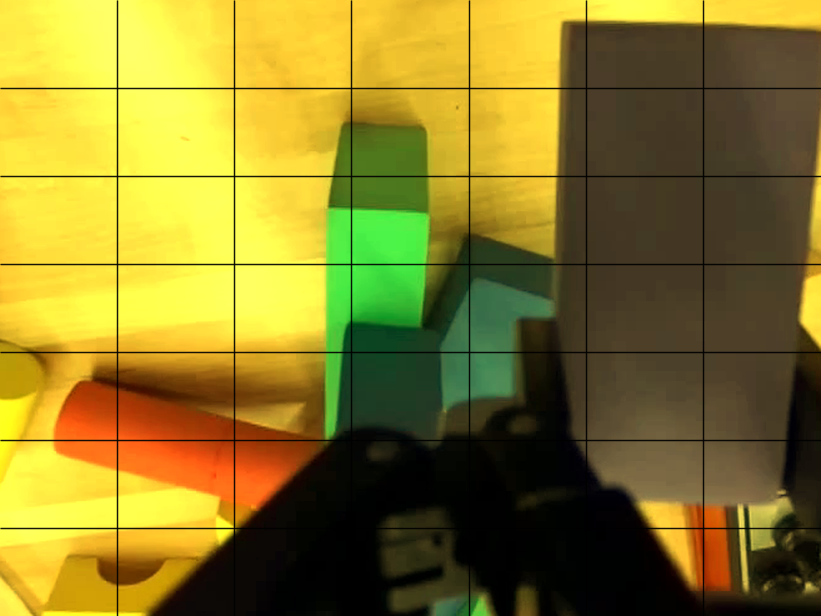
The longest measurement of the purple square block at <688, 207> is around 2.9 in.
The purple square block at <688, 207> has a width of 1.5 in.
